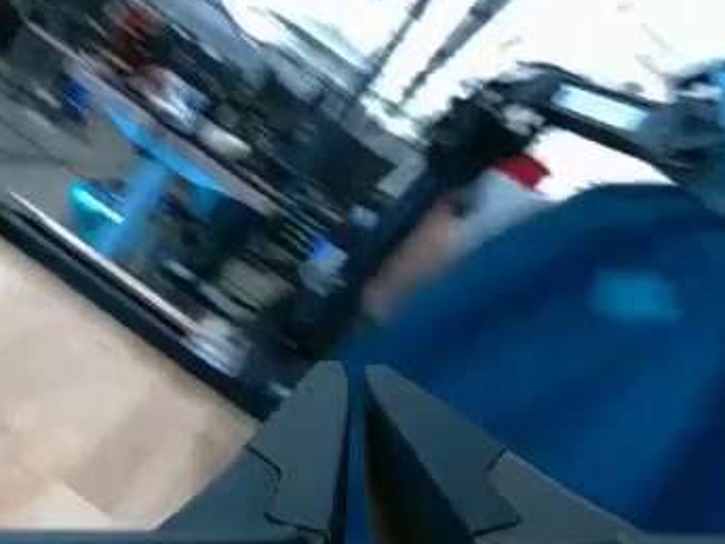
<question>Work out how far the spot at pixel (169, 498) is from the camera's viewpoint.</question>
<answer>50 cm</answer>
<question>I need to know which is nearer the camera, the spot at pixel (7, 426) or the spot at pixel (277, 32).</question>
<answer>the spot at pixel (7, 426)</answer>
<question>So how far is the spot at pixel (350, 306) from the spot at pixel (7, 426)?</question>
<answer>38 cm</answer>
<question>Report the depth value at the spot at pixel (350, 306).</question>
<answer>74 cm</answer>
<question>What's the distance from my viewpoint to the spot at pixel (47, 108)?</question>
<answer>406 cm</answer>
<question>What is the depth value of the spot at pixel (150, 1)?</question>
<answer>390 cm</answer>
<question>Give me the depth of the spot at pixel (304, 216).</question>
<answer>282 cm</answer>
